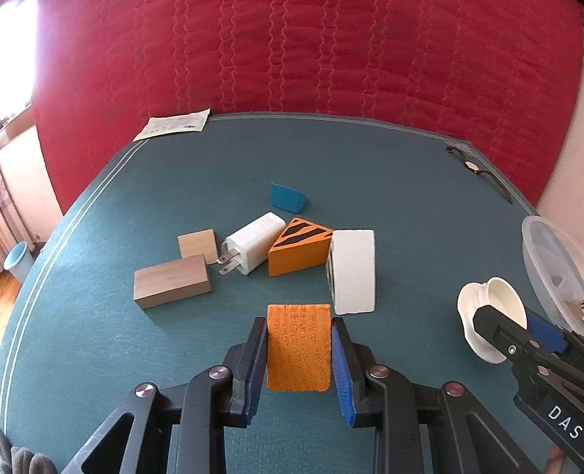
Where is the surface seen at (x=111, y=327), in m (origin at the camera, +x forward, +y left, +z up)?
(0.144, 0.136, -0.063)

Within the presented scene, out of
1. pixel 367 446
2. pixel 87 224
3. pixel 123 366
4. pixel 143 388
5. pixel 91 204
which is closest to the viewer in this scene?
pixel 143 388

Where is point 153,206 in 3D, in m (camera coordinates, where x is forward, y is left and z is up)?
(0.246, 0.152, 0.036)

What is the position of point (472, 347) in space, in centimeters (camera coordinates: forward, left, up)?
(11.6, -11.2, -6.6)

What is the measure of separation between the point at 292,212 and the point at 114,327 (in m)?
0.186

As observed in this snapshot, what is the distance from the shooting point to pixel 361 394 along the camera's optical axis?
6.4 cm

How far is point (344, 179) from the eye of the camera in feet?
0.964

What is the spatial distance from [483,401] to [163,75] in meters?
0.676

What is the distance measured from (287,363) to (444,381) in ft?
0.373

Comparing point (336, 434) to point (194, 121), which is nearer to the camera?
point (336, 434)

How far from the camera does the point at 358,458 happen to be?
3.74 inches

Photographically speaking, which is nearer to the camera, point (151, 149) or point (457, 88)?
point (151, 149)

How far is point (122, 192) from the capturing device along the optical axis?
268 mm

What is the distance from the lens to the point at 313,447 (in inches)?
4.00

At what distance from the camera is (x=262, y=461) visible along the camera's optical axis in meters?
0.094

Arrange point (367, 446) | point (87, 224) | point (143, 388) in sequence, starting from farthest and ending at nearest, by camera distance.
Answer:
1. point (87, 224)
2. point (367, 446)
3. point (143, 388)

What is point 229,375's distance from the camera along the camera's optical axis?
2.81 inches

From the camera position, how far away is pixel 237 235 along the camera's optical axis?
0.571 ft

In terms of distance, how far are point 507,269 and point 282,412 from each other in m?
0.263

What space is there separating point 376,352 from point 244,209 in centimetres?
17.6

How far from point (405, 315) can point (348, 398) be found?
4.63 inches

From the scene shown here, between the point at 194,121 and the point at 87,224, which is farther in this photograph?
the point at 194,121

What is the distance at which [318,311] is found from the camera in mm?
107
